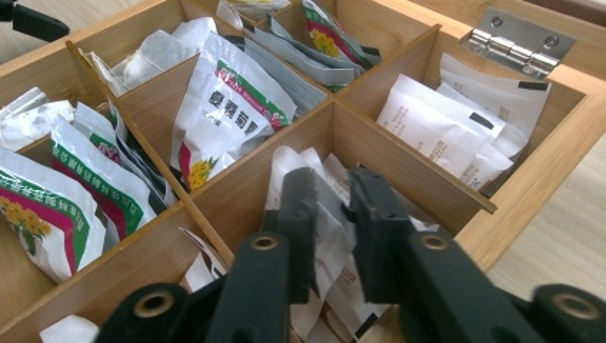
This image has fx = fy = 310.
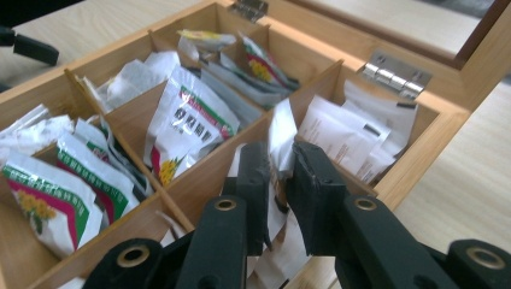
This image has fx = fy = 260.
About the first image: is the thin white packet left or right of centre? left
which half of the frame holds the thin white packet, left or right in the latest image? right
